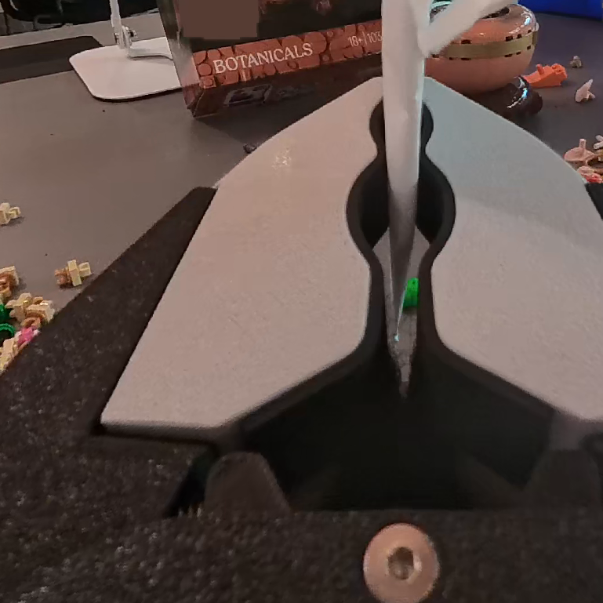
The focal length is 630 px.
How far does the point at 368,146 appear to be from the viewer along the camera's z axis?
10.1 centimetres

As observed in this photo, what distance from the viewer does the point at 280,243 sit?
88 millimetres

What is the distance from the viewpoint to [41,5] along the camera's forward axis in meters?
2.14

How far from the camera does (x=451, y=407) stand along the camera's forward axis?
7.6 centimetres

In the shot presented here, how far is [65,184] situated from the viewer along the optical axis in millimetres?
372
